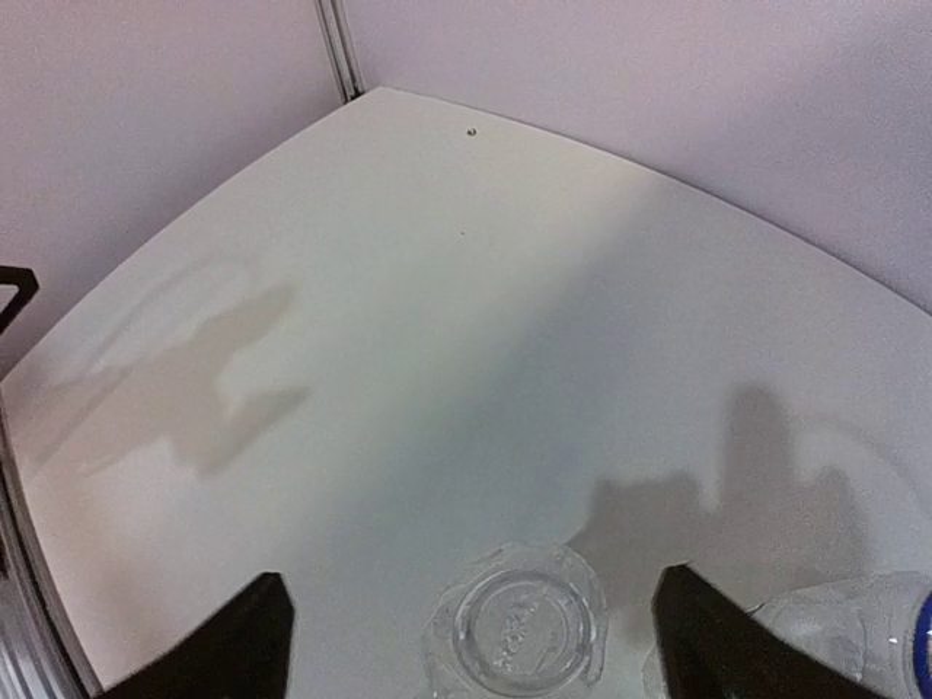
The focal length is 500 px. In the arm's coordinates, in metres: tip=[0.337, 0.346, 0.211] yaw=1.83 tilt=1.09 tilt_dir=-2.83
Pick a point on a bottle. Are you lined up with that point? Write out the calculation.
Bottle: pixel (855, 626)
Spot straight below the gripper: (513, 647)
Offset right in the picture ≈ 0.225 m
Offset up in the picture ≈ -0.030 m, ignoring height (the point only appears above the landing spot because of the viewpoint)
Picture right, in the arm's axes = (cos(yaw), sin(yaw)) = (cos(1.83), sin(1.83)) = (-0.256, 0.967)
Picture up, in the arm's axes = (-sin(yaw), cos(yaw)) = (-0.967, -0.256)
Move = offset right · picture right + offset up · picture up = 0.225 · (-0.256, 0.967) + (-0.030) · (-0.967, -0.256) = (-0.029, 0.225) m
New position = tip + move = (0.337, 0.346) + (-0.029, 0.225) = (0.308, 0.571) m
Distance to move = √((-0.029)² + 0.225²) = 0.227 m
Lined up (within 0.02 m)? 0.227 ≥ 0.02, so no
